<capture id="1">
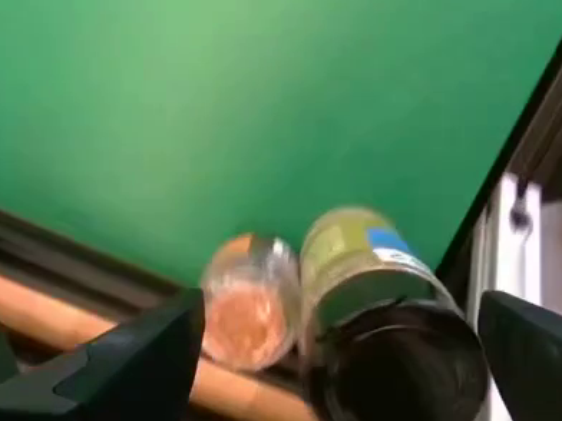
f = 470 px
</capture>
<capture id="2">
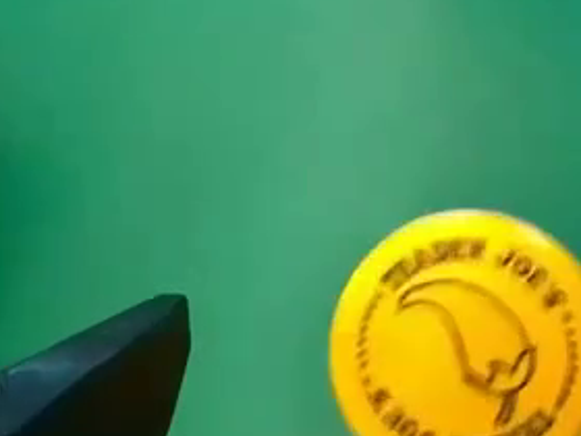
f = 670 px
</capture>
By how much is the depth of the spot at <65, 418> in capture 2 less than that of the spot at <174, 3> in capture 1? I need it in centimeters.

11.6 cm.

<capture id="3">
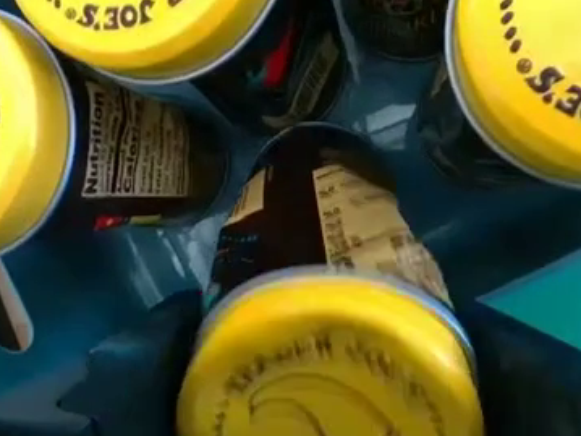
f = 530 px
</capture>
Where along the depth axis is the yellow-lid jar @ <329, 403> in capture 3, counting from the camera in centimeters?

Roughly 7.3 cm.

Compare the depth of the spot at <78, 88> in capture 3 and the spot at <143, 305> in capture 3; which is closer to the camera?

The spot at <78, 88> in capture 3.

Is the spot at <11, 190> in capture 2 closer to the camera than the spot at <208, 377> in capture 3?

No.

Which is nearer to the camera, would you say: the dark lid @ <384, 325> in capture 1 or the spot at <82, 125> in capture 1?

The dark lid @ <384, 325> in capture 1.

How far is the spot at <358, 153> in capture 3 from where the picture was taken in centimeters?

Roughly 12.9 cm.

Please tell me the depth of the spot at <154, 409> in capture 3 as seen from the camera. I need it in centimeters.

Roughly 7.8 cm.

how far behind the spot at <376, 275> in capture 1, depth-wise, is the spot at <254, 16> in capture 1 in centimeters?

Roughly 6.0 cm.

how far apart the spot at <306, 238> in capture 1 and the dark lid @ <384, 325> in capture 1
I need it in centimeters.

Roughly 9.6 cm.

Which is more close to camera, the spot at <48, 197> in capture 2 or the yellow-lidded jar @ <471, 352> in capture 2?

The yellow-lidded jar @ <471, 352> in capture 2.

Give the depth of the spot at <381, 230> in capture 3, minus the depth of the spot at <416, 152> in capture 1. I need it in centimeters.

-10.8 cm.

